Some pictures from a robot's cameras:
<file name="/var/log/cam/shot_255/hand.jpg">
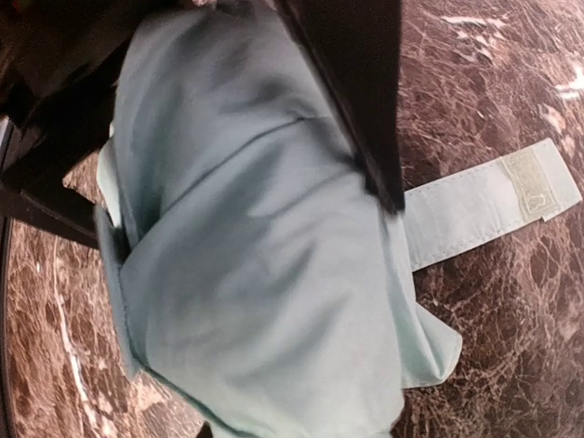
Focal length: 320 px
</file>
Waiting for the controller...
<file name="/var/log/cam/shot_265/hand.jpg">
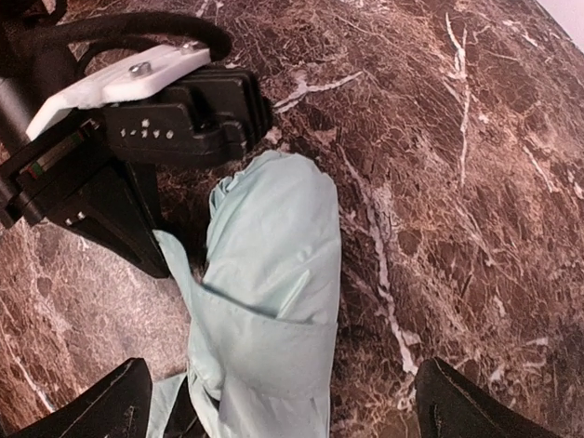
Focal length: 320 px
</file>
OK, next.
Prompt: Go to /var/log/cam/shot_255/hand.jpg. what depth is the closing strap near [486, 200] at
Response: around 0.109 meters

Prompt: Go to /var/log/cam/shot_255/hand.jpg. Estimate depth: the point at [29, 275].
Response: around 0.148 meters

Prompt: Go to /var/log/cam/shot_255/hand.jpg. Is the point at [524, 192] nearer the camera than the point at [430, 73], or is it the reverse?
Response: the point at [524, 192]

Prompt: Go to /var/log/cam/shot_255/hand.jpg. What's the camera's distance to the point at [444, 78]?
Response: around 0.127 meters

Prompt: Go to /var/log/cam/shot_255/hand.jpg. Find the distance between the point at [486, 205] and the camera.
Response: around 0.108 meters

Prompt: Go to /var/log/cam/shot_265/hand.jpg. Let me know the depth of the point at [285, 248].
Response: around 0.122 meters

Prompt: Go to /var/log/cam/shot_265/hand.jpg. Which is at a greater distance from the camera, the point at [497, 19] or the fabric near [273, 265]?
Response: the point at [497, 19]

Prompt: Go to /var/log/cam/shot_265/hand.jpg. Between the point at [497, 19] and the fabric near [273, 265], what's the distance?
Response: around 0.320 meters

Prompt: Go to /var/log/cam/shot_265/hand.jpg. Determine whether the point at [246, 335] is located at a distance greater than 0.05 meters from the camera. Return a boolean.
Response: true

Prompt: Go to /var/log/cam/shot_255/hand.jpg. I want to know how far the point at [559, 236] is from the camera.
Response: around 0.098 meters

